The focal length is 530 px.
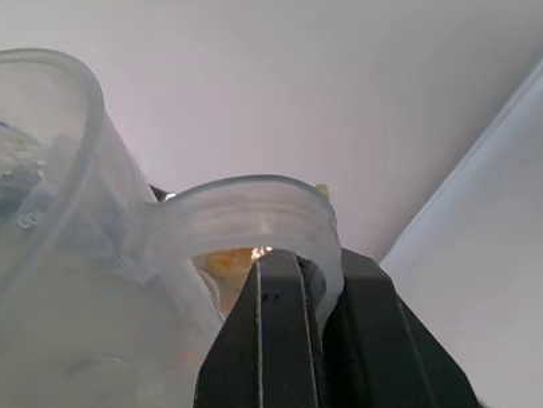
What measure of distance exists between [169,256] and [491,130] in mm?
787

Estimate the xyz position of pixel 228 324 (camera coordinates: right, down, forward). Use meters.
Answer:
(-0.006, 0.016, 0.071)

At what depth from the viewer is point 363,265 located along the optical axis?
8.4 cm

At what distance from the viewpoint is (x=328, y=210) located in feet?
0.302

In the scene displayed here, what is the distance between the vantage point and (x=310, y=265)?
8.0cm

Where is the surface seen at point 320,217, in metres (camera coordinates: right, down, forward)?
(0.008, 0.002, 0.084)

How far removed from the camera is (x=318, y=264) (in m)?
0.080

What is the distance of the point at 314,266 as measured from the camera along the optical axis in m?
0.080

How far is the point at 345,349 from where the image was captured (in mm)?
69

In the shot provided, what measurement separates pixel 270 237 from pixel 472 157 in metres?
0.777

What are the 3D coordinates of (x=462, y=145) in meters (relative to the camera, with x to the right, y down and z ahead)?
(0.281, -0.086, 0.815)

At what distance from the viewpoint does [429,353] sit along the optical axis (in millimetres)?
68

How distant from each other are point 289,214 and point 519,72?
0.784 metres

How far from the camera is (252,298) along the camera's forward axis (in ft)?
0.241

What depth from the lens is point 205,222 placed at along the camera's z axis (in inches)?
3.13

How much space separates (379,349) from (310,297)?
13 mm
